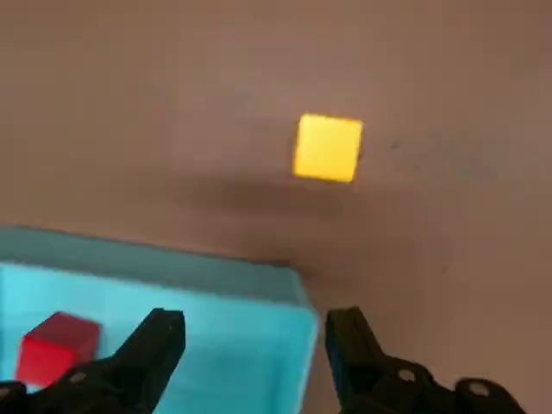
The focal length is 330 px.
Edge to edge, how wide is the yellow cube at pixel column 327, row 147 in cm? ~5.0 centimeters
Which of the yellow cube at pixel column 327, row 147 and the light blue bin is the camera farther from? The light blue bin
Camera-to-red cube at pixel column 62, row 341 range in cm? ~31.1 centimeters
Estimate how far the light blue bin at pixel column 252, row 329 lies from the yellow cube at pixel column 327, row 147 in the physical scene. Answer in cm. ~20.4 centimeters
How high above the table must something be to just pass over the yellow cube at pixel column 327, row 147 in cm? ~4.9 centimeters
